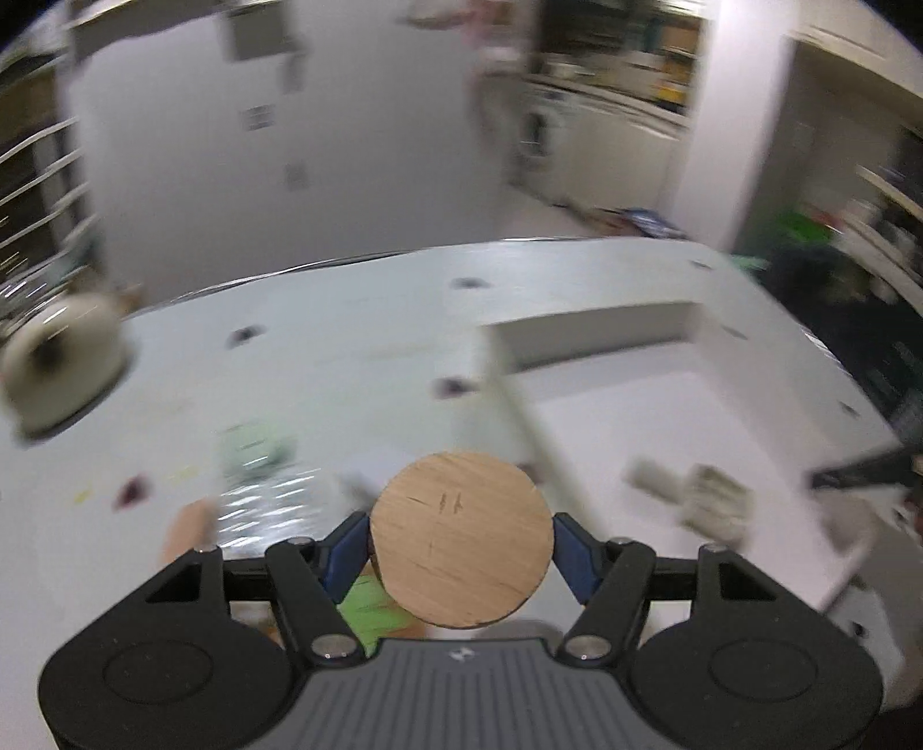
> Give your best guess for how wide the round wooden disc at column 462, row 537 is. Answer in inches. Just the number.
2.2
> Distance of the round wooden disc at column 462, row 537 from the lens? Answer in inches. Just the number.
5.0
